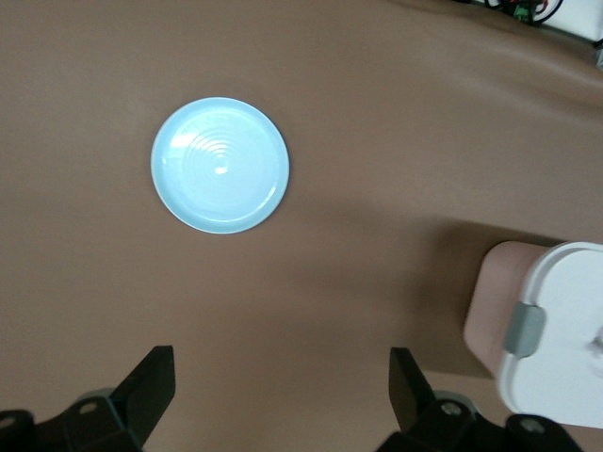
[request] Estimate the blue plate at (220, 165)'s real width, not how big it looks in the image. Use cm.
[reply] 18.8 centimeters
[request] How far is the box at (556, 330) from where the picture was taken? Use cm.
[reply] 44.4 centimeters
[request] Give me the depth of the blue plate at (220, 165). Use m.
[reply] 0.513 meters
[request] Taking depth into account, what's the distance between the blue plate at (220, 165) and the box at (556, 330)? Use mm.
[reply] 482 millimeters
